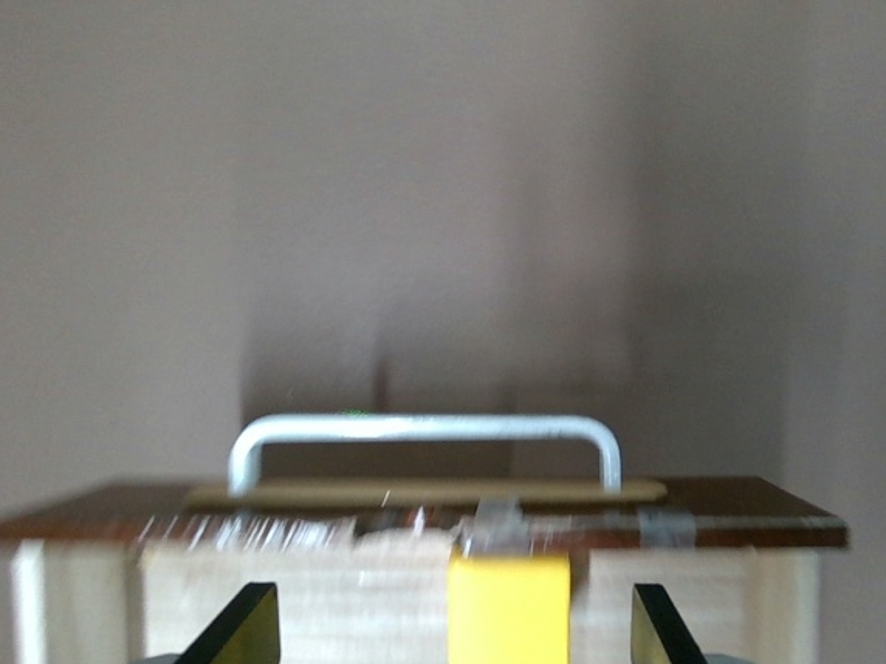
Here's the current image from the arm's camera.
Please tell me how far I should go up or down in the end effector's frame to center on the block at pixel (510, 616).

down 6.0 cm

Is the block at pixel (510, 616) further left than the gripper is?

no

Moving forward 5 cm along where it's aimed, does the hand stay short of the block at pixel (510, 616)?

yes

